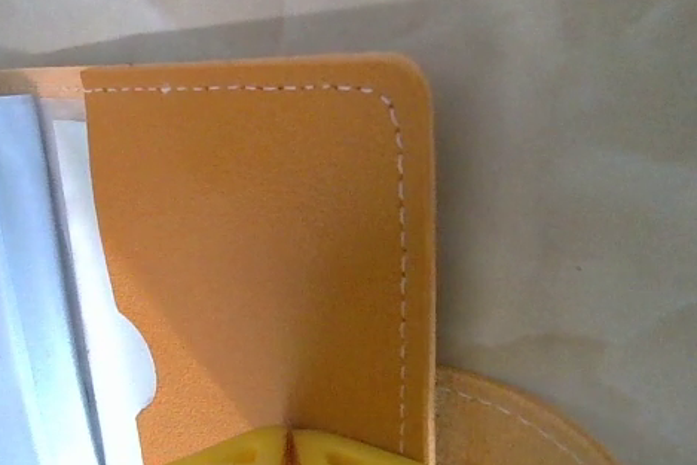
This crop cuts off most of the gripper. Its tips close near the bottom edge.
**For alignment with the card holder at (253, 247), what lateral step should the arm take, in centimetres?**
Left: 0.7cm.

